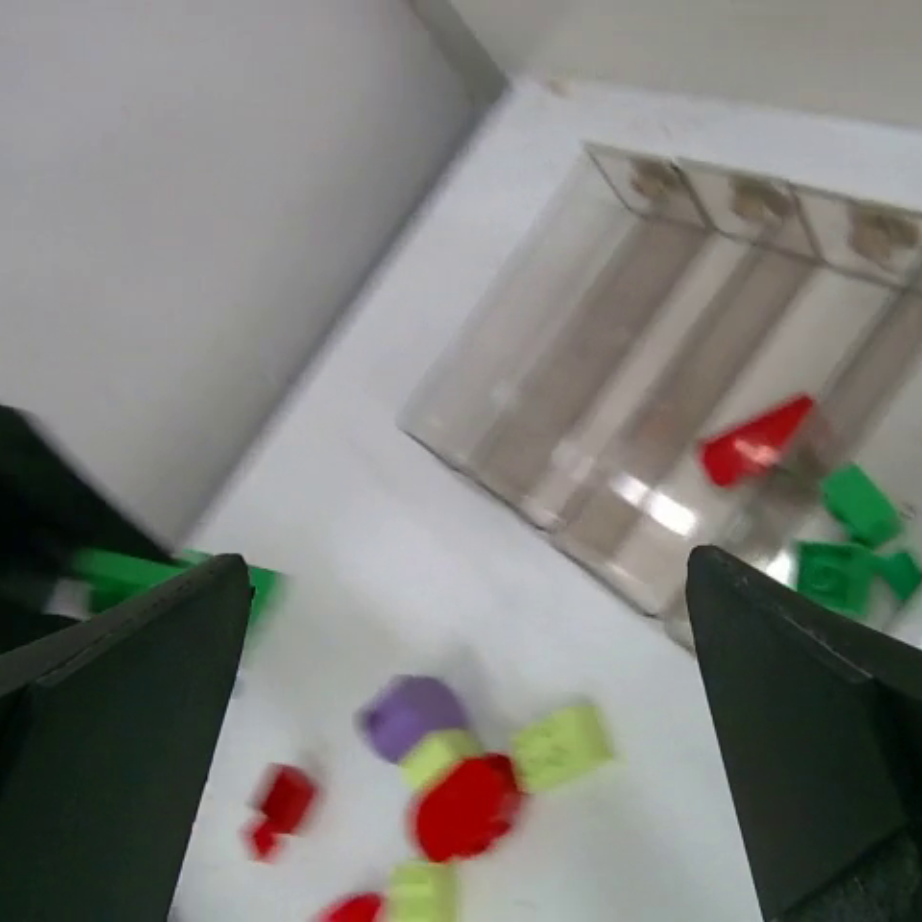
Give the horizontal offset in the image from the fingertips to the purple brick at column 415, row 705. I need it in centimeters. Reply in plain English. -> Around 3.8 cm left.
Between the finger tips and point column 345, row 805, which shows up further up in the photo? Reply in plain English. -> In the photo, the finger tips appear further up.
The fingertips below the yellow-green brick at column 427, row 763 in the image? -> No.
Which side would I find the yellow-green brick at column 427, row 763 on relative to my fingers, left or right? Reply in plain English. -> Hmm, left.
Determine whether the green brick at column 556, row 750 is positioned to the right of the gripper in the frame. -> yes
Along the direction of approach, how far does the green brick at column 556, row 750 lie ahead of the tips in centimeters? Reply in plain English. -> 6.0 cm ahead.
